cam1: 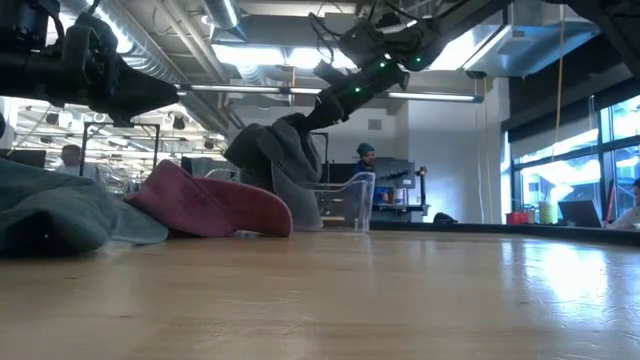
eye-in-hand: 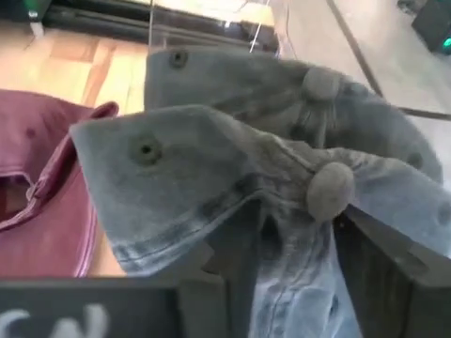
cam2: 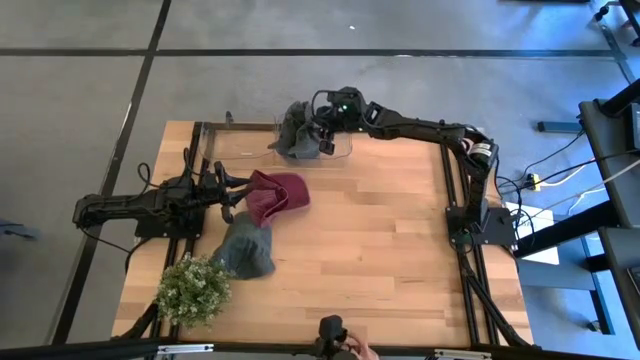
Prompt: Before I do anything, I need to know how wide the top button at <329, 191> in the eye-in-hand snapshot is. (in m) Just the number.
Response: 0.018

